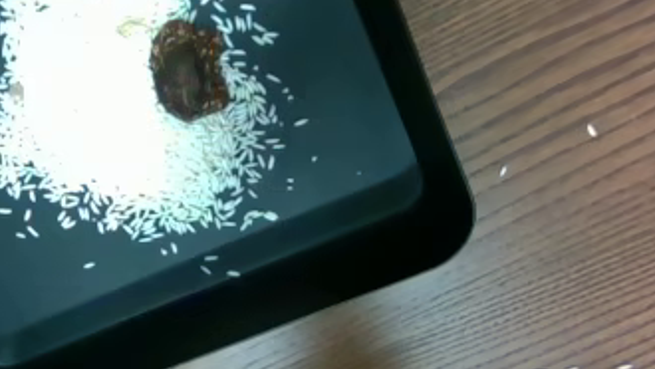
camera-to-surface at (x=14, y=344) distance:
32.1 centimeters.
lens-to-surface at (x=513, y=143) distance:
31.7 centimeters.
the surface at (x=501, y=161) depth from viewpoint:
31.9 centimeters.
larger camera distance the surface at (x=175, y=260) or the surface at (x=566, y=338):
The surface at (x=566, y=338).
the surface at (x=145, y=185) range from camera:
29.6 centimeters.
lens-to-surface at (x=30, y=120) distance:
27.7 centimeters.
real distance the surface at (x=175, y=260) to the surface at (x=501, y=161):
16.2 centimeters.
